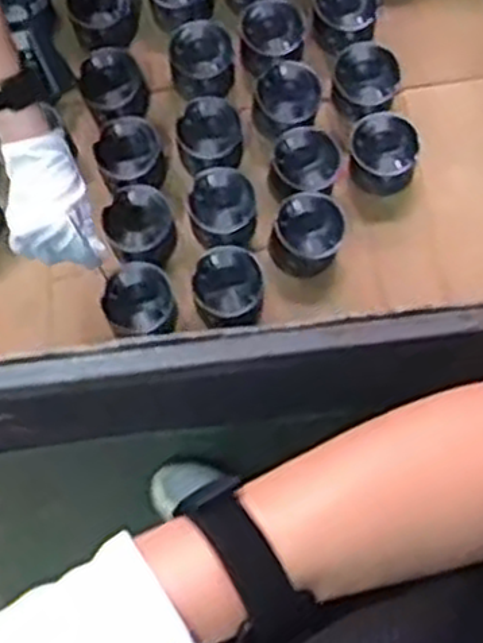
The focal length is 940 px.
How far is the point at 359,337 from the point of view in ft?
2.621

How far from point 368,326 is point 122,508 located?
0.731 metres

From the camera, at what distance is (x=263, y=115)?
1.218m

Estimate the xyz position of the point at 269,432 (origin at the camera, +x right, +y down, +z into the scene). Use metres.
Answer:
(0.035, 0.140, 1.236)

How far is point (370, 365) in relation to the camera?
1.127 metres

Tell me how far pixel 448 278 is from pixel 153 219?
38.0cm

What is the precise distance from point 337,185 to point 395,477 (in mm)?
868

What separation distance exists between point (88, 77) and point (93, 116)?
0.177 ft

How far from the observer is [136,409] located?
3.683 feet

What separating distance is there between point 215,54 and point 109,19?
15.7 cm

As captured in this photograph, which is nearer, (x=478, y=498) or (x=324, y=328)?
(x=478, y=498)

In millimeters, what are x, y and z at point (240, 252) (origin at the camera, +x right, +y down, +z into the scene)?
(-1, -85, 1140)

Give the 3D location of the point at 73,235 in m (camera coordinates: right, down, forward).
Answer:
(-0.173, -0.090, 0.959)

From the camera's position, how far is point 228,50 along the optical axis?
1.207 m

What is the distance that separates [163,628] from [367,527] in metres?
0.095

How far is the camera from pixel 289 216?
1154 mm

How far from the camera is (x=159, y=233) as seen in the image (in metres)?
1.157

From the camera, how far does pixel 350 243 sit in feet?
3.892

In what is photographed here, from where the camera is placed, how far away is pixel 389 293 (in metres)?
1.188
